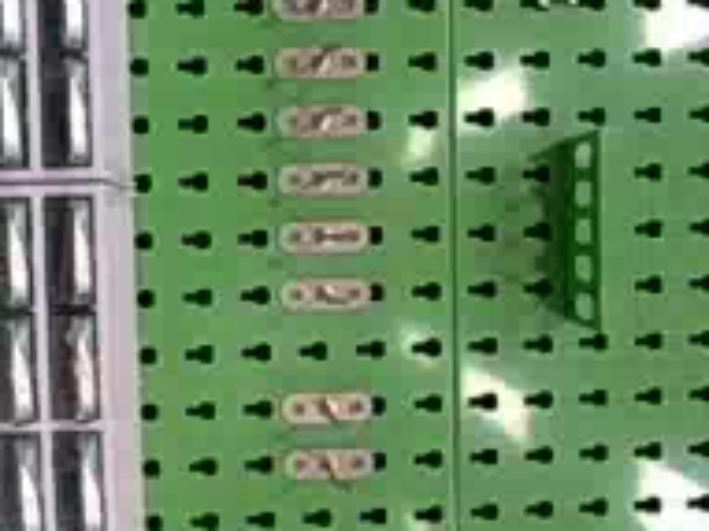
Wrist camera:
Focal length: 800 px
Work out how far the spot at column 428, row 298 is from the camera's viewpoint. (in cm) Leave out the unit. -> 73.4
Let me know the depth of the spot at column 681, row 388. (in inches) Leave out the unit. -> 29.4
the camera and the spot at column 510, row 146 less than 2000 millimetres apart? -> yes
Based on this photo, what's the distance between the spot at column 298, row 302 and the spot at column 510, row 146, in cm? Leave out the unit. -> 22.8
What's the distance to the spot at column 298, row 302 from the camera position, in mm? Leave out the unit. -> 693
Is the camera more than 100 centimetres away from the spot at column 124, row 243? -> no
